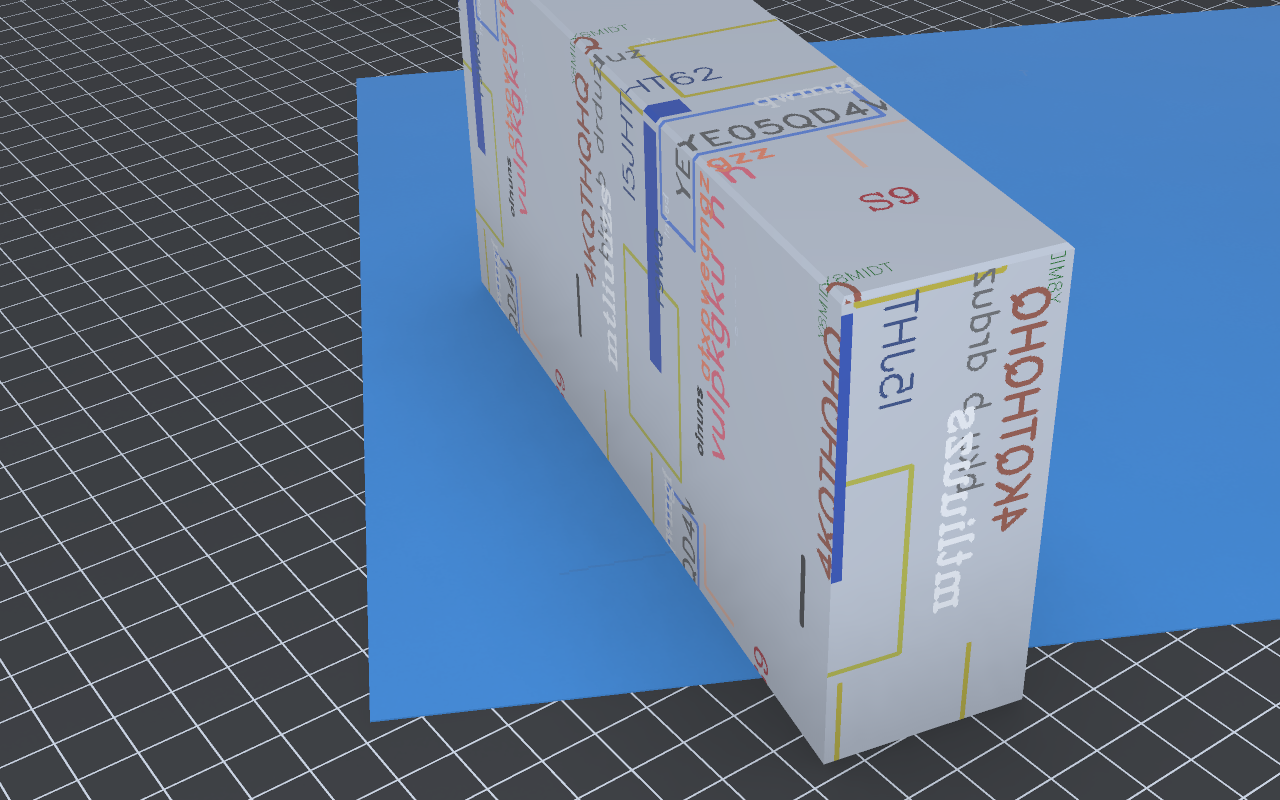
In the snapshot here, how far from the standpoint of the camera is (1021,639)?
0.961 ft

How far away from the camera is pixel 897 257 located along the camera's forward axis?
252mm

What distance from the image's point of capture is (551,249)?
0.362 metres

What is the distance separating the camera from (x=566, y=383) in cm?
37.5

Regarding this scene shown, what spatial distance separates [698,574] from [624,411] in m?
0.036

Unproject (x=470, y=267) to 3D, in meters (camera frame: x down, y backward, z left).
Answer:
(-0.031, -0.427, 0.039)

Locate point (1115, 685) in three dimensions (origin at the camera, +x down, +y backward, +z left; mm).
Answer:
(47, -305, -78)

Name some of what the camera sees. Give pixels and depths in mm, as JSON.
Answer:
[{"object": "box", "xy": [781, 341], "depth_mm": 266}]

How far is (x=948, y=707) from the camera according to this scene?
0.966 feet

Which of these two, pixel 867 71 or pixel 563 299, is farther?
pixel 867 71

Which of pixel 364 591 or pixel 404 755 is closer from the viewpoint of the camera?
pixel 404 755

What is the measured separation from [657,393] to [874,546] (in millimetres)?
66

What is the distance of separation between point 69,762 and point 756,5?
174 mm

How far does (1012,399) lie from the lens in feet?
0.869

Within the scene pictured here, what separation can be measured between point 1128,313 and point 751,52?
13.1cm

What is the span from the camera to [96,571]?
33.7 centimetres

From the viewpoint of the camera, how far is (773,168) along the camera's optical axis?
27.6 centimetres
